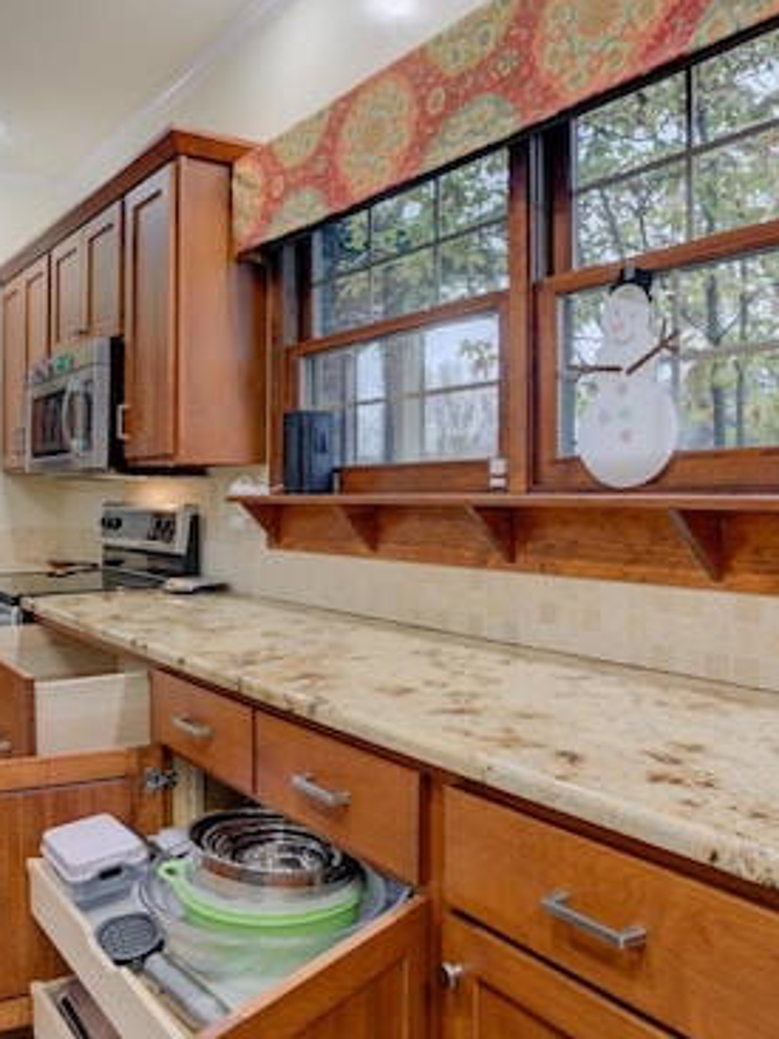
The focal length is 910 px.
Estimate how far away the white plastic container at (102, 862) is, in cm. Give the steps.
Opposite edges: (70, 821), (123, 899)
Actual size ≈ 16.2 cm
Size in the image = √((123 - 70)² + (899 - 821)²) = 94 px
Distance from the camera = focal length · actual size / size in the image = 910 · 16.2 / 94 = 156.8 cm
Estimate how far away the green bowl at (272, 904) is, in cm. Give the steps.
Opposite edges: (154, 880), (362, 902)
Actual size ≈ 30.6 cm
Size in the image = √((362 - 154)² + (902 - 880)²) = 209 px
Distance from the camera = focal length · actual size / size in the image = 910 · 30.6 / 209 = 133.2 cm
